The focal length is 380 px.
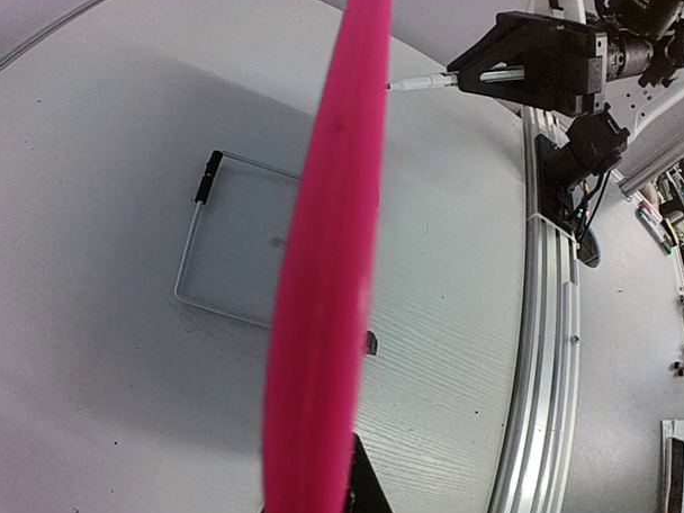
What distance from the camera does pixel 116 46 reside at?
0.38 m

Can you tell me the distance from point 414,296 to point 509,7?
0.53 metres

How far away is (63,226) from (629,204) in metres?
0.97

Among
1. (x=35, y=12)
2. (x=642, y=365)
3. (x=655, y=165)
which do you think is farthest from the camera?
(x=655, y=165)

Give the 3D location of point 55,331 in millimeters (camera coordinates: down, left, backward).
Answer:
(59, 221, -236)

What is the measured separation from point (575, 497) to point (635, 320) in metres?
0.33

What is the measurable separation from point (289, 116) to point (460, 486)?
42.5 centimetres

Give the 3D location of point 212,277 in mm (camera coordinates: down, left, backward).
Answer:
(17, 107, -305)

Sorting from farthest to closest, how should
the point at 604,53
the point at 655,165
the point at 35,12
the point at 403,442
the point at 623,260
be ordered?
the point at 655,165 > the point at 623,260 > the point at 35,12 > the point at 403,442 > the point at 604,53

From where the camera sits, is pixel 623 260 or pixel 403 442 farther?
pixel 623 260

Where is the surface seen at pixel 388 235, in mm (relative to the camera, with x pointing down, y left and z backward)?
(-21, -48, -390)

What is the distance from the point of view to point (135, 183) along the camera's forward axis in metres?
0.31

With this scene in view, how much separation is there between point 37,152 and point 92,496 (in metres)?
0.32

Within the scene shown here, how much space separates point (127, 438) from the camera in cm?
22.6

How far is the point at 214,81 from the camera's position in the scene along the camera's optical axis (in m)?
0.40

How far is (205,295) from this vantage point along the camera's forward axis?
29.6cm

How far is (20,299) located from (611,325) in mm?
699

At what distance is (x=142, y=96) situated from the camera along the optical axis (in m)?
0.36

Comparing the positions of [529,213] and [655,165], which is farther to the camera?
[655,165]

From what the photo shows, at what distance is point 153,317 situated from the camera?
0.895 ft

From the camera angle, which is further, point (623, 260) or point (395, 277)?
point (623, 260)

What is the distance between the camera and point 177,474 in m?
0.23

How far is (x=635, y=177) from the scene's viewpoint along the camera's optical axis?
0.65 m
